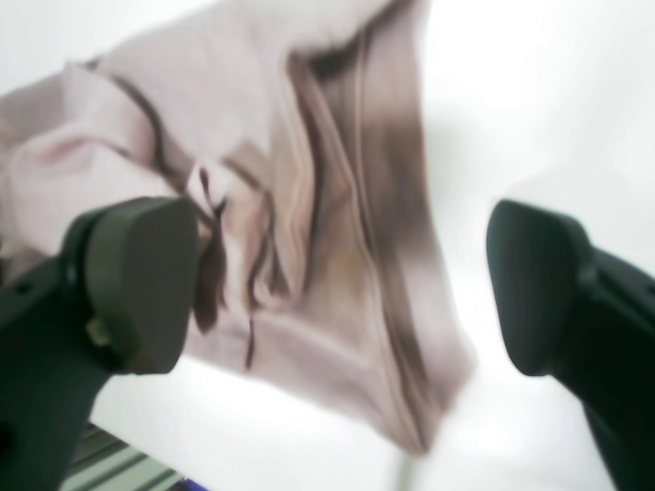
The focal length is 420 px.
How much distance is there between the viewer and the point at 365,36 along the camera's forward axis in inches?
6.47

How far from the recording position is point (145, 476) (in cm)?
36.7

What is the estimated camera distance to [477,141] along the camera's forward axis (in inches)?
6.28

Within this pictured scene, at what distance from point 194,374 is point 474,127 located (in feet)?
0.65

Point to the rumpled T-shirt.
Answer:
(324, 167)

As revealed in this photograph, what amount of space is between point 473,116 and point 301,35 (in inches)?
3.06

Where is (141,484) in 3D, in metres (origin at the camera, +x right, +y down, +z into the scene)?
(-0.162, 0.208, 0.364)

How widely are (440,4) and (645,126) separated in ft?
0.27

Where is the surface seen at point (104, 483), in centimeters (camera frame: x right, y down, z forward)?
(-18.1, 19.3, 34.1)

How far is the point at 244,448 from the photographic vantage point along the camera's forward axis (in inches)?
8.92

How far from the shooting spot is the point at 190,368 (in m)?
0.24

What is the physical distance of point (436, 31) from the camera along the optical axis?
158 mm

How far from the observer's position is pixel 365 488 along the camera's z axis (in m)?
0.20

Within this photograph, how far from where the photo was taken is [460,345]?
0.561ft
